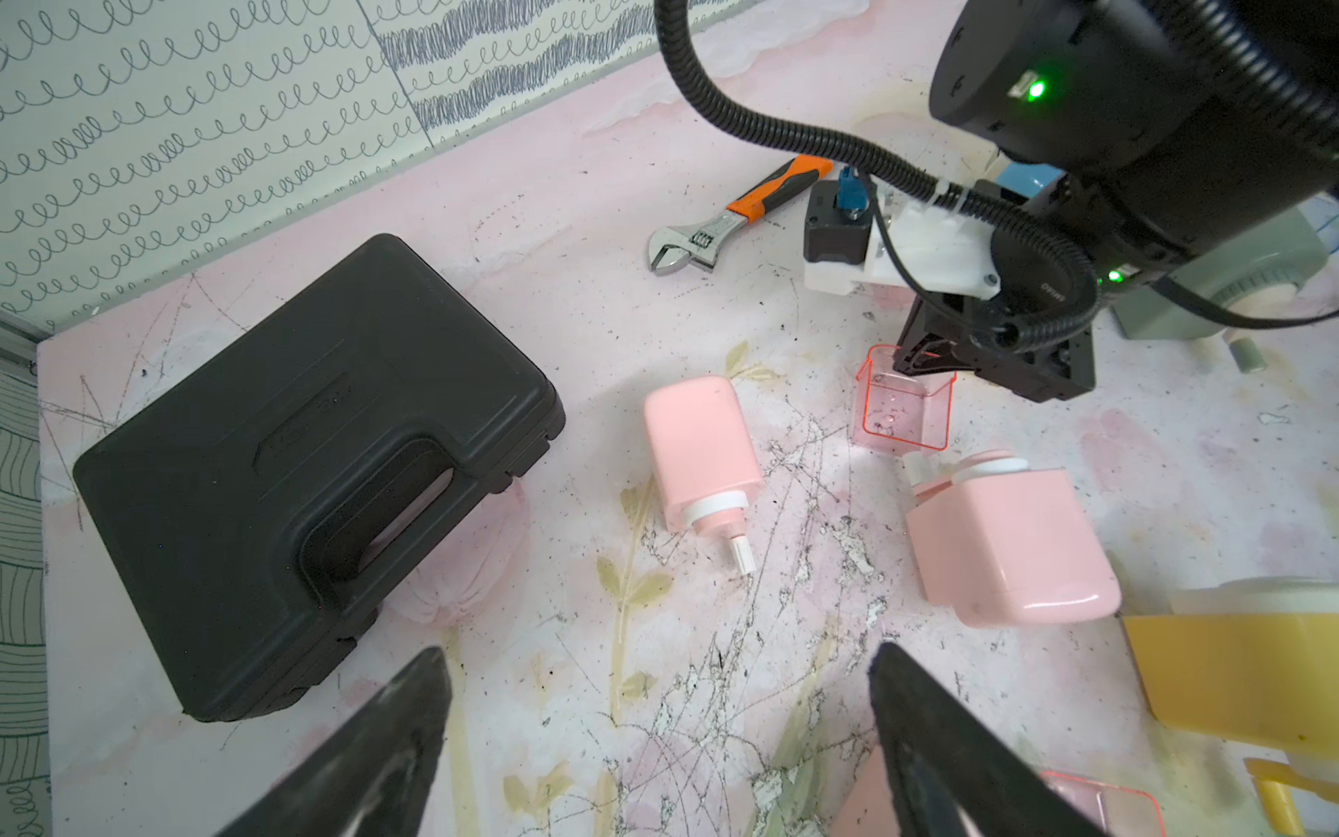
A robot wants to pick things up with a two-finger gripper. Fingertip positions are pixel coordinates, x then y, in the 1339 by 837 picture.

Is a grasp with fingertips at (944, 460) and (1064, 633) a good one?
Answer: Yes

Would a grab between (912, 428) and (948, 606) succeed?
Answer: No

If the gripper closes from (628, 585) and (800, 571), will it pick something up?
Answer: No

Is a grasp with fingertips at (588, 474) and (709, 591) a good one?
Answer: No

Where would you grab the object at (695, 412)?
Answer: [[637, 484], [763, 448]]

